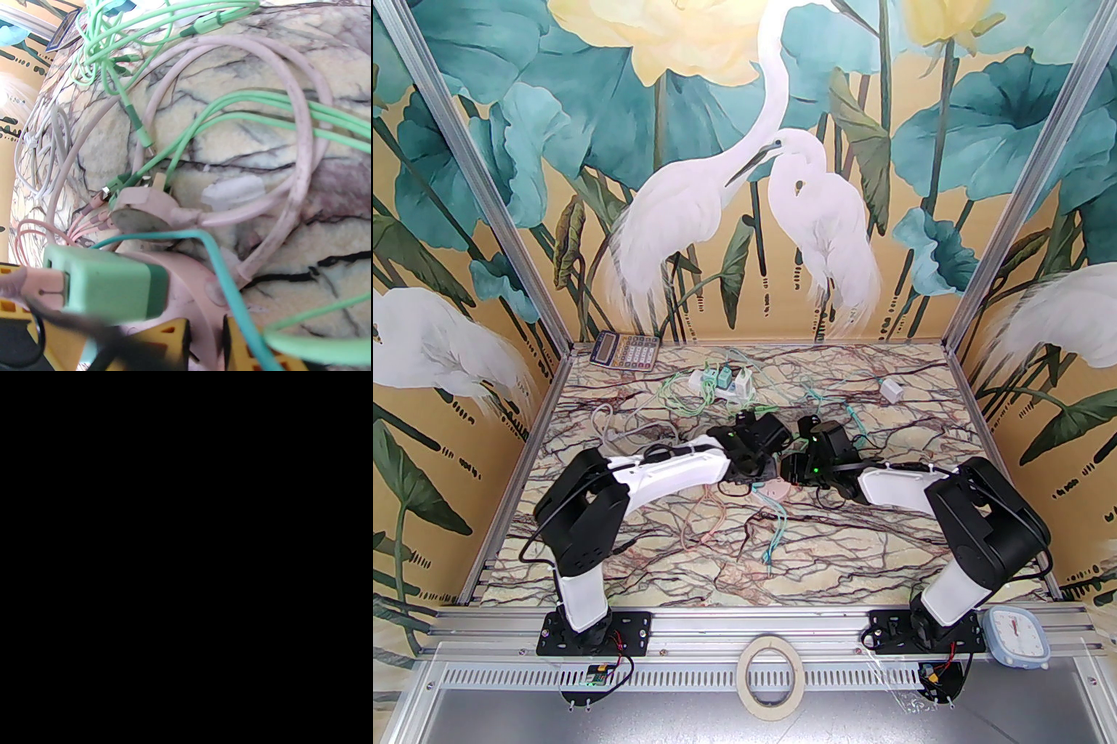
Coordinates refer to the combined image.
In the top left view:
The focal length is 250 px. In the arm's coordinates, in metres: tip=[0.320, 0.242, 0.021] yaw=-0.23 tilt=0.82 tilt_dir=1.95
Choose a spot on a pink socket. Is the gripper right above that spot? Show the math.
Pink socket: pixel (187, 286)
Where the gripper would land: (229, 300)
Offset right in the picture ≈ -0.014 m
Offset up in the picture ≈ 0.007 m
Picture right, in the arm's axes = (cos(yaw), sin(yaw)) = (cos(-0.23), sin(-0.23)) = (0.974, -0.228)
Picture up, in the arm's axes = (-sin(yaw), cos(yaw)) = (0.228, 0.974)
Move = offset right * picture right + offset up * picture up = -0.014 * (0.974, -0.228) + 0.007 * (0.228, 0.974) = (-0.012, 0.010) m
Goal = tip + move = (0.320, 0.242) + (-0.012, 0.010) = (0.308, 0.252) m
Length of the move = sqrt((-0.012)^2 + 0.010^2) = 0.016 m
Lined up (within 0.02 m)? 0.016 < 0.02, so yes
